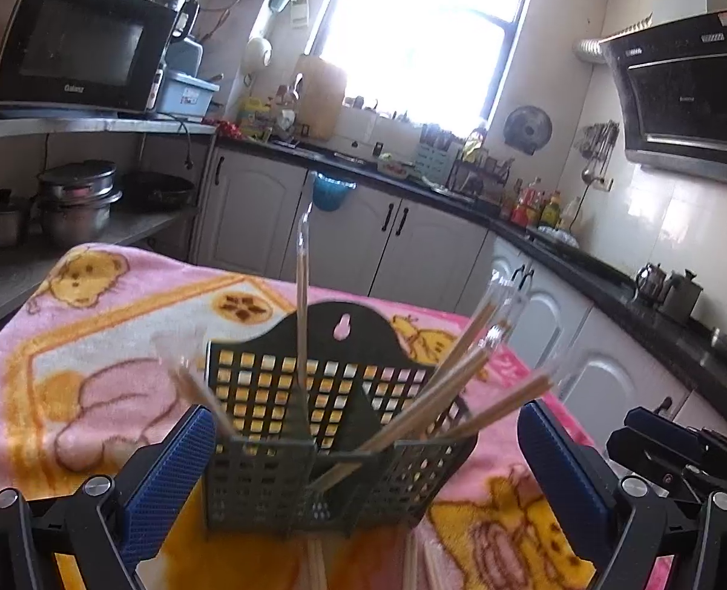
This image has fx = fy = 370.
At what distance from the camera does the point at (338, 533) appear?
(a) 9.5 centimetres (b) 15.2 centimetres (c) 24.2 centimetres (d) 38.6 centimetres

(c) 24.2 centimetres

At what distance from the camera does the point at (170, 197) appear?
(a) 123.1 centimetres (b) 190.5 centimetres

(a) 123.1 centimetres

At what distance from the camera does the point at (133, 72) appear?
(a) 20.1 centimetres (b) 57.5 centimetres (c) 34.0 centimetres (d) 11.9 centimetres

(b) 57.5 centimetres

At what distance from the camera does the point at (450, 448) appear?
(a) 23.2 centimetres (b) 40.7 centimetres (c) 71.2 centimetres (d) 13.3 centimetres

(a) 23.2 centimetres

At what distance from the camera does the point at (505, 99) appear?
(a) 95.8 centimetres (b) 184.4 centimetres

(b) 184.4 centimetres

